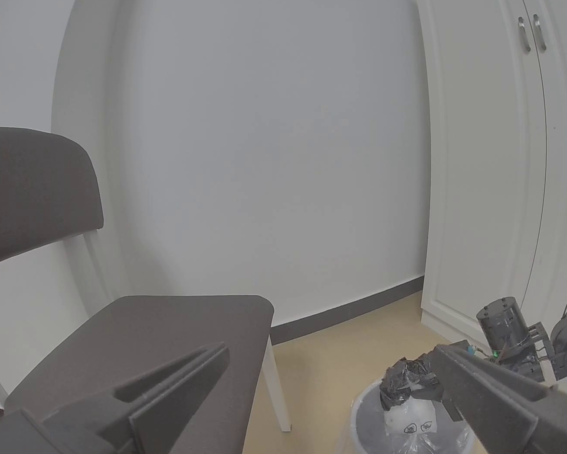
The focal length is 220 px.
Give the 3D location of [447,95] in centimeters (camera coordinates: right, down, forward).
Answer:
(51.6, -45.1, 55.1)

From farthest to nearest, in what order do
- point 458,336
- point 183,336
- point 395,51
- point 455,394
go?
point 395,51 → point 458,336 → point 183,336 → point 455,394

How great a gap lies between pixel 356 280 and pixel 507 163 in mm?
723

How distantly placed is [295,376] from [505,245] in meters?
0.799

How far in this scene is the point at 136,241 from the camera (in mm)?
668

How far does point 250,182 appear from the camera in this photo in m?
0.732

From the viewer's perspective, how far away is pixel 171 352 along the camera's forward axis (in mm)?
274

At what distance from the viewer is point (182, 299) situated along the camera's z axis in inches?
16.91

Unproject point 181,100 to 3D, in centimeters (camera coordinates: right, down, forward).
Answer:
(-32.5, -38.2, 62.7)

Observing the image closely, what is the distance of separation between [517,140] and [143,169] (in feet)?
3.489

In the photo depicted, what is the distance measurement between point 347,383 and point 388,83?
1167 mm

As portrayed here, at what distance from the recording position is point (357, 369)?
66.6cm

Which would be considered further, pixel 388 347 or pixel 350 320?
pixel 350 320

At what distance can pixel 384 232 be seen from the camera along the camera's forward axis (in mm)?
914

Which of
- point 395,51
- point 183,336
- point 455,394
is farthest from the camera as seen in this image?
point 395,51

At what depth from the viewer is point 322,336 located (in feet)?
2.869

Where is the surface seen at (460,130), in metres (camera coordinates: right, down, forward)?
(0.541, -0.320, 0.535)

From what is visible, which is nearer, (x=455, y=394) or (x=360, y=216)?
(x=455, y=394)

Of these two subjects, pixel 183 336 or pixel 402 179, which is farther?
pixel 402 179

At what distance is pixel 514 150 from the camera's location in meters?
0.376

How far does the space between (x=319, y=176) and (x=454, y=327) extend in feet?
2.521

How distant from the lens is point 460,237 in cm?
59.1

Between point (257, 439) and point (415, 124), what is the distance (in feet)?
4.313
